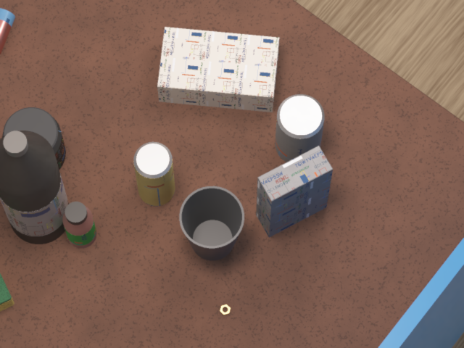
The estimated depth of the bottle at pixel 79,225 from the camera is 2.46 m.
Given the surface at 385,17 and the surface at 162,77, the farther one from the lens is the surface at 385,17.
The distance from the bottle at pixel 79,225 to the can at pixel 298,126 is 0.33 m.
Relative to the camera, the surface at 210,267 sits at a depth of 2.53 m.
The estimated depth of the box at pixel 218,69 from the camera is 2.56 m.
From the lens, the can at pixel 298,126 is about 2.47 m away.
